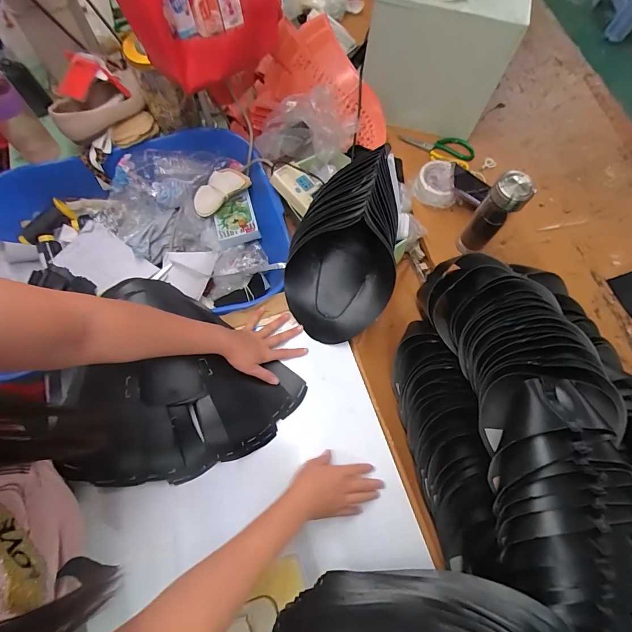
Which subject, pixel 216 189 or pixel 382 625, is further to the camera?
pixel 216 189

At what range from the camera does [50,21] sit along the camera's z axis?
2.254 feet

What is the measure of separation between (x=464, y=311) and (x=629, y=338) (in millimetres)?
427

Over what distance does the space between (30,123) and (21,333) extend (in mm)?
665

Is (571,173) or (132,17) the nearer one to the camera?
(132,17)

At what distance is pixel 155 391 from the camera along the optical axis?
1.819 feet

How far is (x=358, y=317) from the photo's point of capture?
657 mm

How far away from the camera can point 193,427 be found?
588mm

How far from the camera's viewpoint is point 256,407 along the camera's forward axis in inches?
23.71

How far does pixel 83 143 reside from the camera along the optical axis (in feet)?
2.539

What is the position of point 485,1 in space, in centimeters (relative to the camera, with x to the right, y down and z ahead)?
(32.9, -61.0, 71.1)

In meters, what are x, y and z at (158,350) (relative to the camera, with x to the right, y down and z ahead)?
(-0.204, 0.044, 0.472)

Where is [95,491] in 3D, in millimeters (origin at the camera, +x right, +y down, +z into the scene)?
(-340, 270, 565)

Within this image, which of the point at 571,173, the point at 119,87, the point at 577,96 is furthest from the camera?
the point at 577,96

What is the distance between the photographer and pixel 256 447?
0.604 metres

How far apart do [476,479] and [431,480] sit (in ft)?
0.254

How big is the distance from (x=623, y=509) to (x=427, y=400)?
284 mm

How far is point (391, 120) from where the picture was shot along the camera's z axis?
98.6cm

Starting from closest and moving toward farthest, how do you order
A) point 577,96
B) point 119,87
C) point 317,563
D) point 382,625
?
point 382,625 → point 317,563 → point 119,87 → point 577,96

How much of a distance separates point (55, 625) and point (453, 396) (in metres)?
0.571

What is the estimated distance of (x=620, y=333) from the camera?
78.6cm

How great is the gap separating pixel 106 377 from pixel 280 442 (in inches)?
11.28

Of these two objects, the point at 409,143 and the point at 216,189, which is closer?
the point at 216,189
